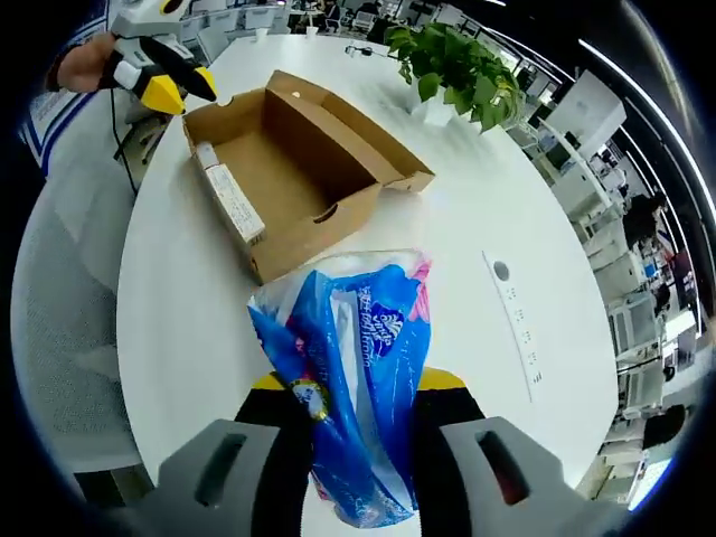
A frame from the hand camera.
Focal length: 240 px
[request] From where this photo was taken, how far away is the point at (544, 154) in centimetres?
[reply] 282.3
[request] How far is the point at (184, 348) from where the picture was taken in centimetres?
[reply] 19.5
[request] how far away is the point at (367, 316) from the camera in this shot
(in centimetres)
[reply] 7.8
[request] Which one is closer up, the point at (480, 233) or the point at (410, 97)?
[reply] point at (480, 233)
